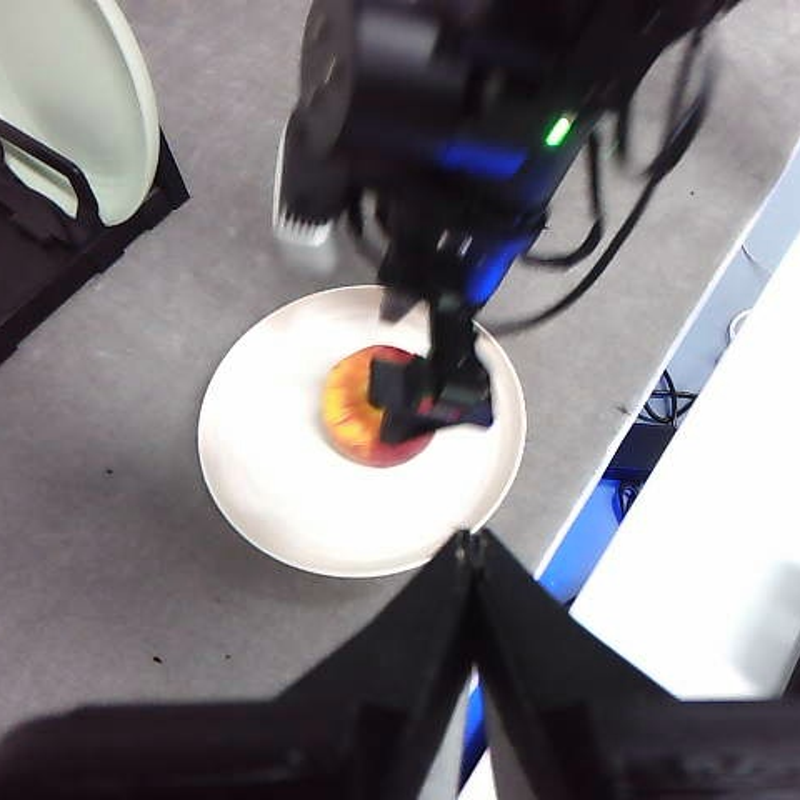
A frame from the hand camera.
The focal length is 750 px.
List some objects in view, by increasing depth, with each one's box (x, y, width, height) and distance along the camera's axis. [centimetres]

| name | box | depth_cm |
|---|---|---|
| red apple | [322, 345, 111, 123] | 45.7 |
| white plate | [198, 287, 329, 290] | 46.6 |

